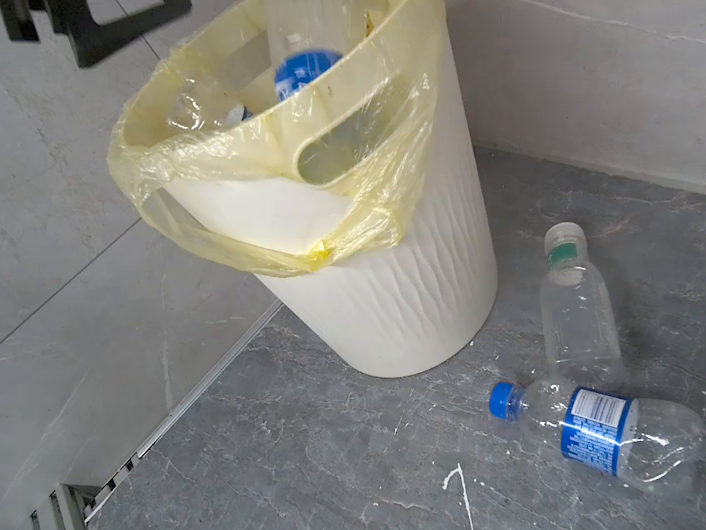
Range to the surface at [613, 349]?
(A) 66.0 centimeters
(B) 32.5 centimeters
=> B
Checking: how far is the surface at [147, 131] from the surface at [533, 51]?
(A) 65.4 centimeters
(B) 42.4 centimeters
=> B
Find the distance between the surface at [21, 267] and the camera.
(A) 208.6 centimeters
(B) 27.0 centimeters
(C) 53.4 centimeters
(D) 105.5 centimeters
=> C
